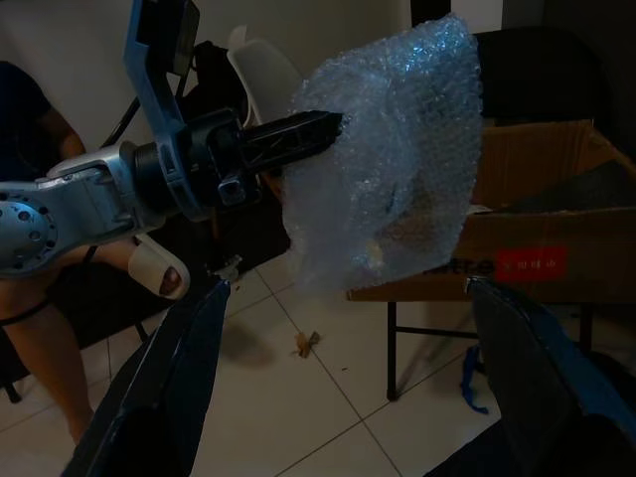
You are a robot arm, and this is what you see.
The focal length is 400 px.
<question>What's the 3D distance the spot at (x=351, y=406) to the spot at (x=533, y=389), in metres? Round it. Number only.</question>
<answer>0.95</answer>
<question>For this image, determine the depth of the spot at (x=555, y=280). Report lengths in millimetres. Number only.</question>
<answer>602</answer>
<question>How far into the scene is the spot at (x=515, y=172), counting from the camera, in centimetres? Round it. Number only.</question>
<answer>82</answer>
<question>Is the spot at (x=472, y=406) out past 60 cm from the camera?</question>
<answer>yes</answer>
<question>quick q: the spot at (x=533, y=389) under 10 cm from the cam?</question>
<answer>yes</answer>
